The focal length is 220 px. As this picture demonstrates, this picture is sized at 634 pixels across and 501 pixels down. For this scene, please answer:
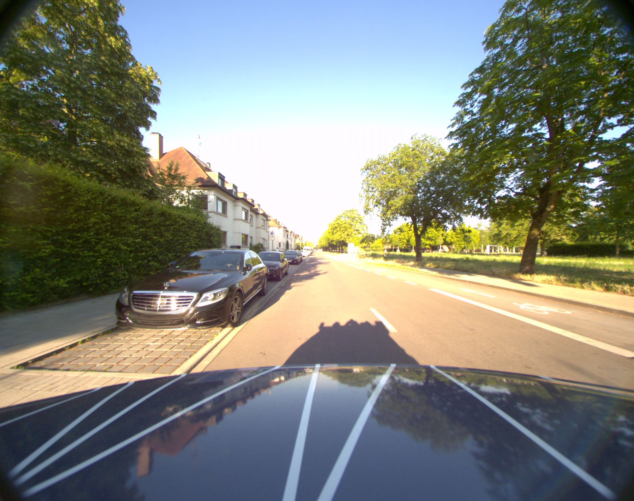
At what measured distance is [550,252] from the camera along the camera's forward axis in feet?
125

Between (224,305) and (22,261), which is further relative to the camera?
(22,261)

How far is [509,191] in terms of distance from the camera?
36.3 feet

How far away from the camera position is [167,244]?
8681mm

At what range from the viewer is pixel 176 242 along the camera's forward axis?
916 centimetres

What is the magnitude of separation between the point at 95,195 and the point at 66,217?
0.92 m

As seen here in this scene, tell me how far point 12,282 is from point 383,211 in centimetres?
2001

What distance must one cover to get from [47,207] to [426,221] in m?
20.0

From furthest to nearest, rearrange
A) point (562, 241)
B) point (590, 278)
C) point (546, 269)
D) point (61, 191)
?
point (562, 241), point (546, 269), point (590, 278), point (61, 191)

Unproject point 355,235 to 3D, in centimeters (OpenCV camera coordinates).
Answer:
(947, -438, 5639)

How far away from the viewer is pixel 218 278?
4.88 meters

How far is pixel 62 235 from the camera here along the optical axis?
16.2ft

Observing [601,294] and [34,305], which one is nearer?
[34,305]

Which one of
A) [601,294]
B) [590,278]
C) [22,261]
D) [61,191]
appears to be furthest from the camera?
[590,278]

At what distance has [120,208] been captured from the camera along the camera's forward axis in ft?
21.2

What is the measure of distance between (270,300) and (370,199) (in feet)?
47.2

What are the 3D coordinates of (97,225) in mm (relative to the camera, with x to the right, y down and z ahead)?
(-5685, -717, 5731)

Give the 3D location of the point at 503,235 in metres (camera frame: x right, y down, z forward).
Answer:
(28.45, -2.61, 34.27)

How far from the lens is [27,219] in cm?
435

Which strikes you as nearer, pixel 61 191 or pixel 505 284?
pixel 61 191

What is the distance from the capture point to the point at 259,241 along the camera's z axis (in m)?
33.7

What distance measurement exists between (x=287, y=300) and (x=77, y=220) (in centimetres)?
563

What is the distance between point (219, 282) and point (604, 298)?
1008cm
